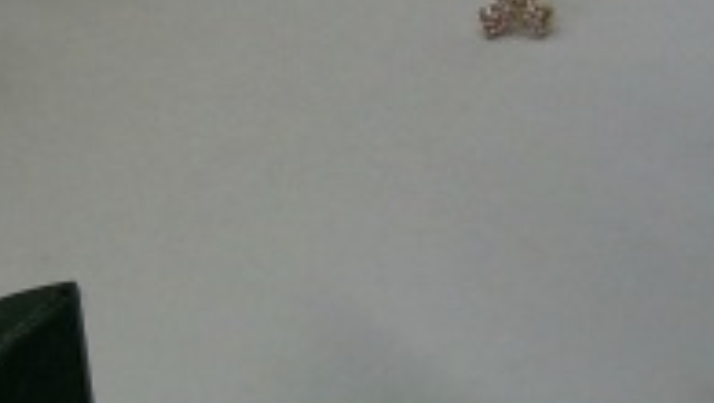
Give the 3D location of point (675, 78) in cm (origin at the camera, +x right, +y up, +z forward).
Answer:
(6.4, 2.4, 15.7)

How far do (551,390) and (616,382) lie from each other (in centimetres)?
1.0

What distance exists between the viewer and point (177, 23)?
214mm

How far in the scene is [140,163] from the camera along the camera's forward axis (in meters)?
0.181

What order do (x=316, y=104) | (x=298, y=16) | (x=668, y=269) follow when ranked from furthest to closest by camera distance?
(x=298, y=16), (x=316, y=104), (x=668, y=269)

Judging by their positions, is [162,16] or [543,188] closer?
[543,188]

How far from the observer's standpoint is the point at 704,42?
0.531ft

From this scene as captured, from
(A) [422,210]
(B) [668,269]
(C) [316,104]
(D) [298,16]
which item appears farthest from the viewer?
(D) [298,16]

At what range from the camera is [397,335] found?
135 millimetres

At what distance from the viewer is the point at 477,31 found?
0.183m

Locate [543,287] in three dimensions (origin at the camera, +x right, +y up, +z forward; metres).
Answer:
(0.032, -0.015, 0.133)

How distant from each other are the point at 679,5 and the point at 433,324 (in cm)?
9.3

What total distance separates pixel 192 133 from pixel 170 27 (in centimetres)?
4.5

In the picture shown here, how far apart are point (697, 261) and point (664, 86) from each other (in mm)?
43

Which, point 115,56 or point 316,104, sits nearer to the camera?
point 316,104

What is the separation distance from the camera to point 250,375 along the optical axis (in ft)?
0.448

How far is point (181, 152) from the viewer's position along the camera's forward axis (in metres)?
0.180

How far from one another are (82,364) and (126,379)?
60 millimetres

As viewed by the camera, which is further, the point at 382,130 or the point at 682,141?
the point at 382,130

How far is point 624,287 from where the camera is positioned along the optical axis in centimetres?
12.9

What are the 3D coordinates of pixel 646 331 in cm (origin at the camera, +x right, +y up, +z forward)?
(4.6, -2.1, 12.3)

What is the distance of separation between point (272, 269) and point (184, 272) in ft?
0.060

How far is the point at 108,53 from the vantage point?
21.4cm
